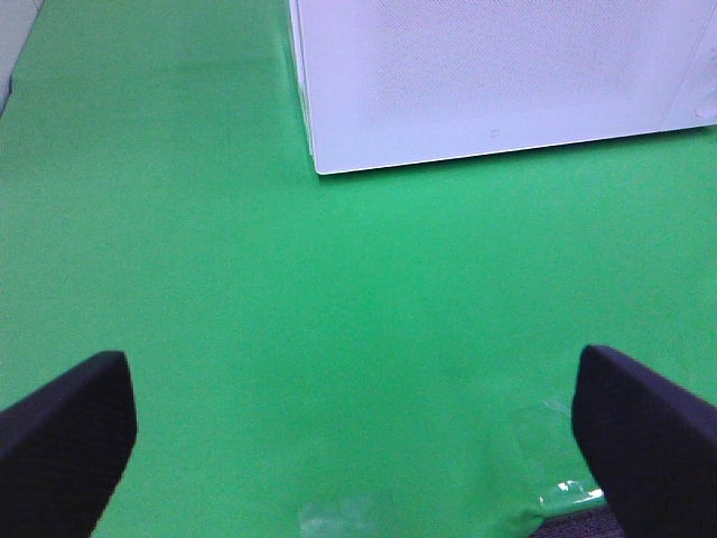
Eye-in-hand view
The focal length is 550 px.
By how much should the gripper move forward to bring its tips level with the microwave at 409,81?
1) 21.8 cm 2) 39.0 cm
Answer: 2
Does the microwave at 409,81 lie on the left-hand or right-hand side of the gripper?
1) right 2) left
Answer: 1
